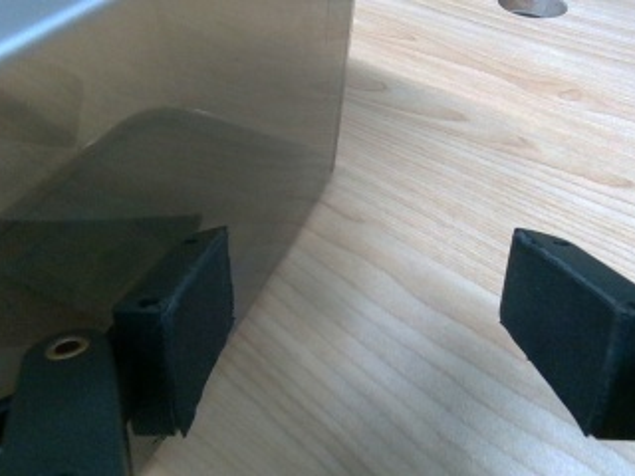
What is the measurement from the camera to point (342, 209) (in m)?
0.189

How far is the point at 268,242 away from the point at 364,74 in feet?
0.473

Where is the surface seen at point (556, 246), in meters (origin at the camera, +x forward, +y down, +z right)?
(0.089, 0.002, 0.050)

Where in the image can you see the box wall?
(104, 149)

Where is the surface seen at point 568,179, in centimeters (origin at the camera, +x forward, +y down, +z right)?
(19.8, -2.7, 11.7)

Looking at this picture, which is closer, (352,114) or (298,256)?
(298,256)

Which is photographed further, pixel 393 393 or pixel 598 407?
pixel 393 393

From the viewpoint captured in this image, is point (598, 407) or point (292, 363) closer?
point (598, 407)

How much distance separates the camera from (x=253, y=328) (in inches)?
6.04

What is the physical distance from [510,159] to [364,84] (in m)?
0.096

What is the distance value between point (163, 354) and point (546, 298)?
7.3cm

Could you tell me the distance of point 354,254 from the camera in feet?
0.568

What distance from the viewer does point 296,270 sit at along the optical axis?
169 mm

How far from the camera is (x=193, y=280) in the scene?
0.255 ft

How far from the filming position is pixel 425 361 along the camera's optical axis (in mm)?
144

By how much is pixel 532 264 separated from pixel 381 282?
78 mm

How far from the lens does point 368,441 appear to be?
0.422 feet

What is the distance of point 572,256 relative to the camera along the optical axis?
8.5 cm
